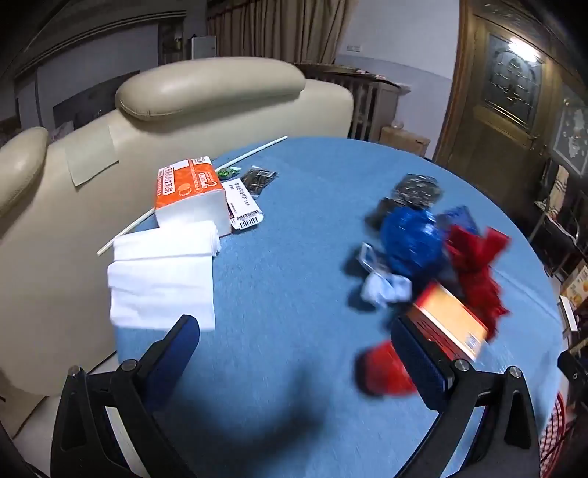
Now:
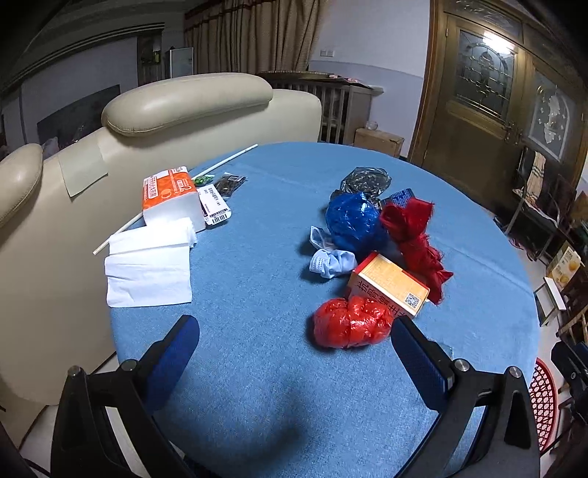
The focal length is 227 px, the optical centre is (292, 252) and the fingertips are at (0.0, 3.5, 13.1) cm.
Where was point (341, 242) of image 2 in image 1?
[399, 266]
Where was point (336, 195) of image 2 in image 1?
[387, 205]
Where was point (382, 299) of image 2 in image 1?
[442, 340]
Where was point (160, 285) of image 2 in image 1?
[174, 305]
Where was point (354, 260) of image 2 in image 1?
[411, 288]
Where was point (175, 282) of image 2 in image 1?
[193, 302]
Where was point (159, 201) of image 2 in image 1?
[176, 199]
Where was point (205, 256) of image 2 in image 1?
[231, 269]
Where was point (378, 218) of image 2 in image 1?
[442, 241]
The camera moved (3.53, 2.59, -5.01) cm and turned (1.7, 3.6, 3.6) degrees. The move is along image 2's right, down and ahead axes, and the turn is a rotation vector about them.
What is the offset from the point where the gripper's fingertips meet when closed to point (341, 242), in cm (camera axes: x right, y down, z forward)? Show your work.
Same point in image 1: (399, 266)
Lens distortion: too large to triangulate
Estimated depth ~ 26.6 cm
Right of the camera ~ 5.9 cm
Down from the camera ~ -1.3 cm
Offset = (right, down, depth) - fingertips = (5.9, -1.3, 26.6) - (0.0, 3.5, 13.1) = (5.9, -4.8, 13.5) cm
Between the fingers? no
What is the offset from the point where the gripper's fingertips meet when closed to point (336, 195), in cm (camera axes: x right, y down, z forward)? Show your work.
Same point in image 1: (387, 205)
Lens distortion: too large to triangulate
Estimated depth ~ 34.6 cm
Right of the camera ~ 6.9 cm
Down from the camera ~ -9.1 cm
Offset = (right, down, depth) - fingertips = (6.9, -9.1, 34.6) - (0.0, 3.5, 13.1) = (6.9, -12.6, 21.5) cm
Between the fingers? no
